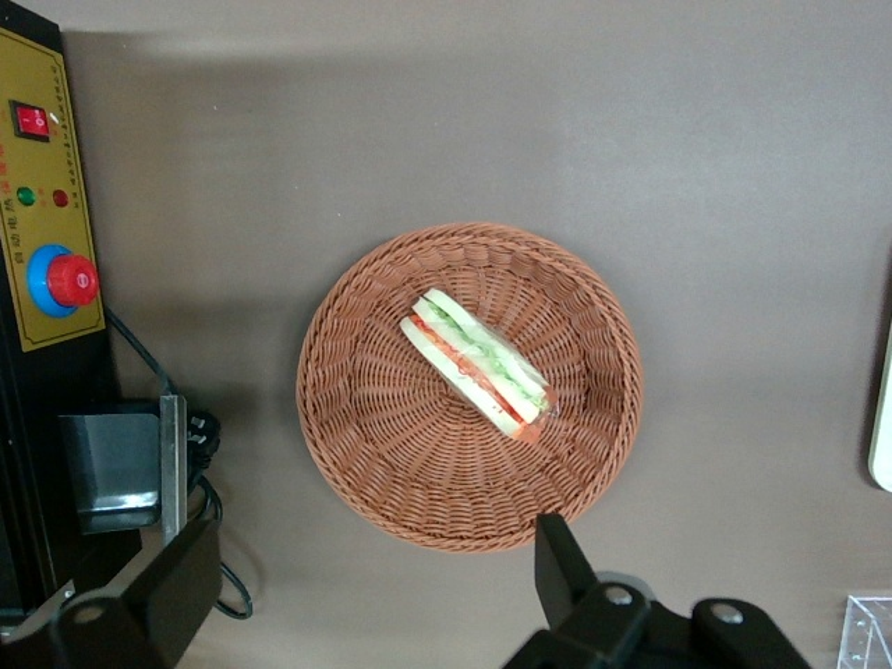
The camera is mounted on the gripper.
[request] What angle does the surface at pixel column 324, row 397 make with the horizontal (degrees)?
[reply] 60°
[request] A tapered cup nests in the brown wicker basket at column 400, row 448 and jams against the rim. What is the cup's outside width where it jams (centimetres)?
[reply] 27.4 centimetres
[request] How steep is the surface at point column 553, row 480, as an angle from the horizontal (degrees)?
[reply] 54°
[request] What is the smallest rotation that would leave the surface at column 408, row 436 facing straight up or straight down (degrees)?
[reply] 2°
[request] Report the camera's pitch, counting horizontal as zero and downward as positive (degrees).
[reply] 78°
